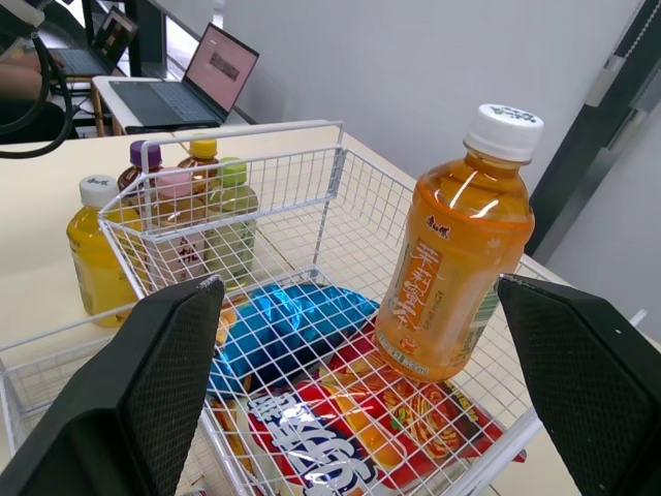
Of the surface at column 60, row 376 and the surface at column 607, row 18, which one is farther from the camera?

The surface at column 607, row 18

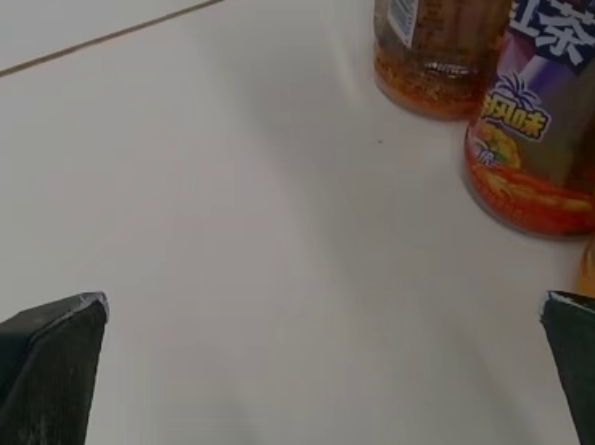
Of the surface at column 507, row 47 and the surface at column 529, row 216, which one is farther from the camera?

The surface at column 529, row 216

